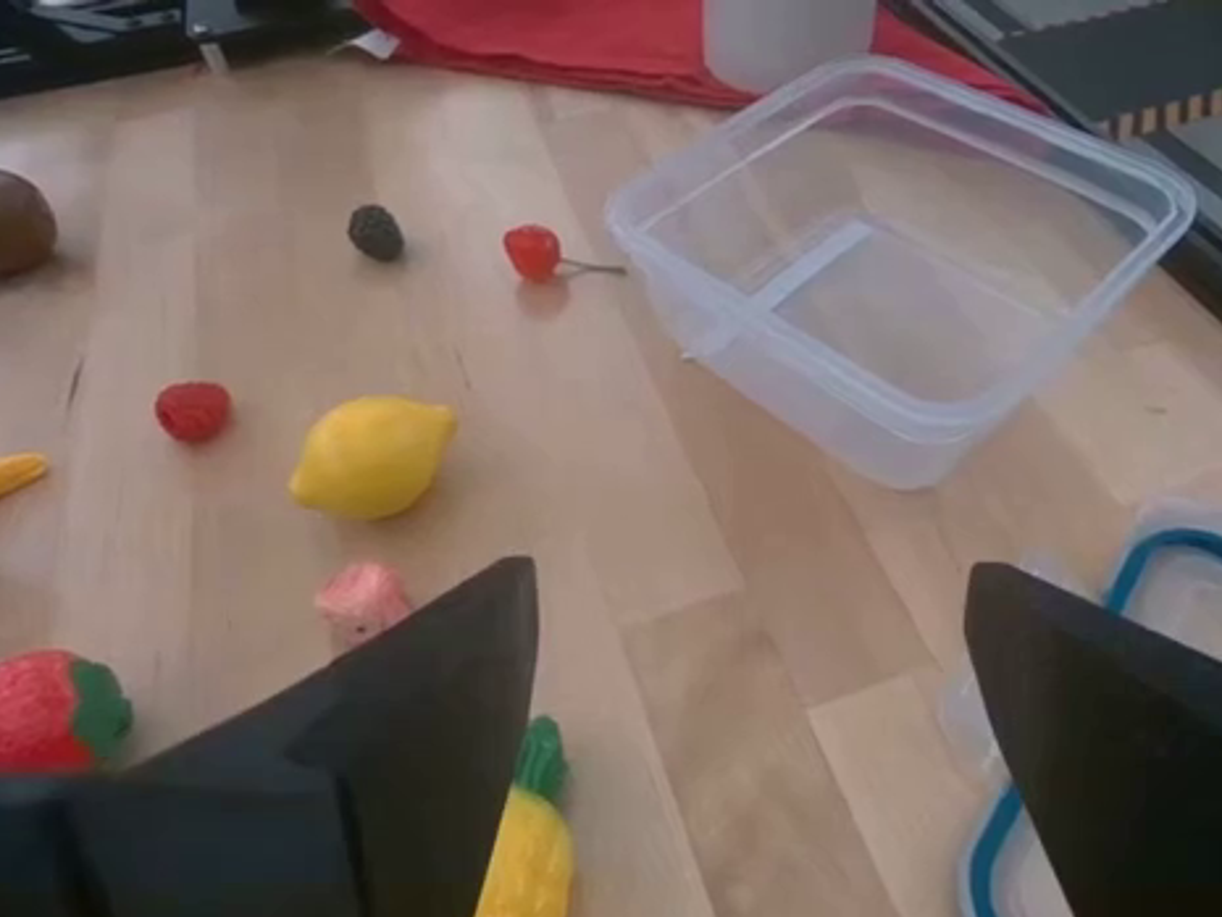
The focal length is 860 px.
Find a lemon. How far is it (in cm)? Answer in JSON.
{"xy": [377, 442], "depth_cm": 29.8}
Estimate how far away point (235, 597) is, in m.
0.305
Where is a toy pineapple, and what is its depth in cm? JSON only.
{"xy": [529, 876], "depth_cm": 21.0}
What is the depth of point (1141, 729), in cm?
7.3
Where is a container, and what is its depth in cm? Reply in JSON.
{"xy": [889, 240], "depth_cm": 41.1}
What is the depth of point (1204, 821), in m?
0.065
